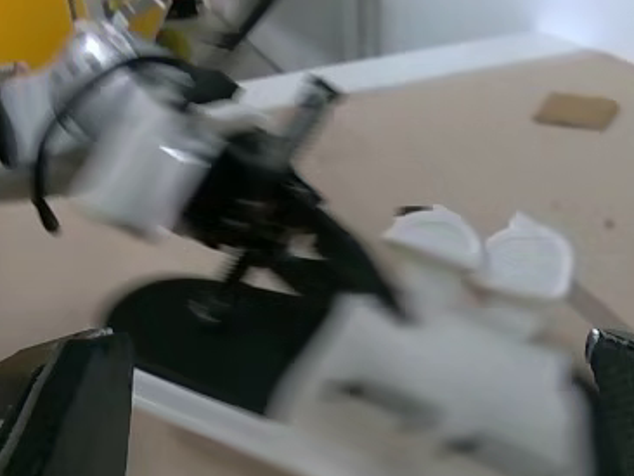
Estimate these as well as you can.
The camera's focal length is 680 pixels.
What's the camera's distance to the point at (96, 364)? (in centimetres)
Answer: 8.0 cm
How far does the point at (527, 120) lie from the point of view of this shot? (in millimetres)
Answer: 663 mm
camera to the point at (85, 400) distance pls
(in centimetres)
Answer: 7.5 cm
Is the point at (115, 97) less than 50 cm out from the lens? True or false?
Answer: True
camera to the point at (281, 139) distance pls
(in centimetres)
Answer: 29.8 cm
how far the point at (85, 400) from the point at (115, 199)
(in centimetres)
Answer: 19.7 cm
